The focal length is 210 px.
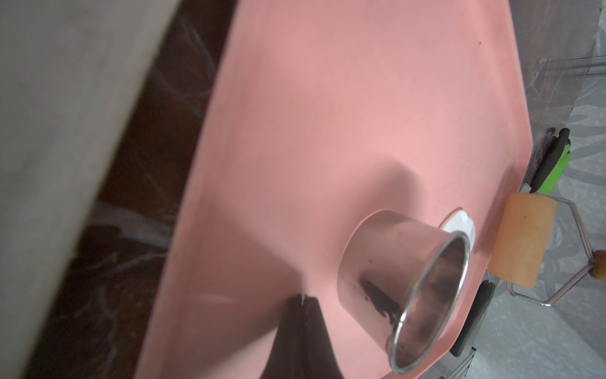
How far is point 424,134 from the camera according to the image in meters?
0.114

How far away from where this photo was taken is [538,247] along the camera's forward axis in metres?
0.245

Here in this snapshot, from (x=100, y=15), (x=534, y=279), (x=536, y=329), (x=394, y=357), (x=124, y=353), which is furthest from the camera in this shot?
(x=536, y=329)

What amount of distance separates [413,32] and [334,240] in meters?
0.089

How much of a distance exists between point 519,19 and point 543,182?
0.402m

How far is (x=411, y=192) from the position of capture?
0.122m

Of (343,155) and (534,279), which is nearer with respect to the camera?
(343,155)

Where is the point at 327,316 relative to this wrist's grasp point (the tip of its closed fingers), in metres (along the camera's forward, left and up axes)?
(0.017, -0.014, -0.013)

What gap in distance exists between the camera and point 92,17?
0.133 feet

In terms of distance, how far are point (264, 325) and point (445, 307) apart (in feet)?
0.324

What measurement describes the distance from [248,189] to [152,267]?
0.034m

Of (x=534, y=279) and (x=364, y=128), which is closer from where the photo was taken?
(x=364, y=128)

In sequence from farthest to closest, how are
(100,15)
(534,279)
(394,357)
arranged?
(534,279) → (394,357) → (100,15)

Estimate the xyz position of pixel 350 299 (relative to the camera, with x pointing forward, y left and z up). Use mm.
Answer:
(103, -24, -50)

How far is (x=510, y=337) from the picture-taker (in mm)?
535

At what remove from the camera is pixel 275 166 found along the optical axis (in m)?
0.071

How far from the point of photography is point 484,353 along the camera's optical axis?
1.849ft

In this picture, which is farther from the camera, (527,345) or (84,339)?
(527,345)

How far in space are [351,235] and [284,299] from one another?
41 mm

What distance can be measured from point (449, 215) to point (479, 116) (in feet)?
0.238

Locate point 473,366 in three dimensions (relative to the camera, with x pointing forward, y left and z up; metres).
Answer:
(0.576, -0.470, -0.454)

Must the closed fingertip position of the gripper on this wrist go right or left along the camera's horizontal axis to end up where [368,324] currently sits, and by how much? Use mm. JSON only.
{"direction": "right", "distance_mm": 30}

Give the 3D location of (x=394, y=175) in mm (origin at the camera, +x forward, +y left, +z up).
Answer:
(108, -47, 6)

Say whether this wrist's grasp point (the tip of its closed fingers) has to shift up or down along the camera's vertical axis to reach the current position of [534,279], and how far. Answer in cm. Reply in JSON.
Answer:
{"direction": "down", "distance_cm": 4.7}

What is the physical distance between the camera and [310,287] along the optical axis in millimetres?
98

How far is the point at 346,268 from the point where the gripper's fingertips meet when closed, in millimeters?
27

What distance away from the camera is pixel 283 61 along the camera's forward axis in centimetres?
6.1
